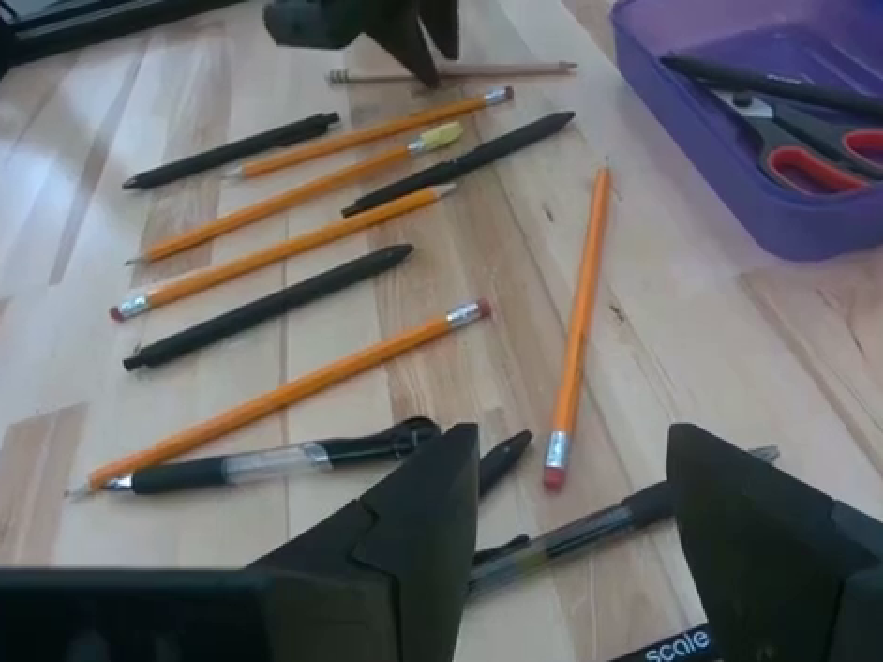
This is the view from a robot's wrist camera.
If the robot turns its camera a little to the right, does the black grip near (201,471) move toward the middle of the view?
no
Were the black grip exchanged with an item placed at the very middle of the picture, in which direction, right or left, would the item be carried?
left
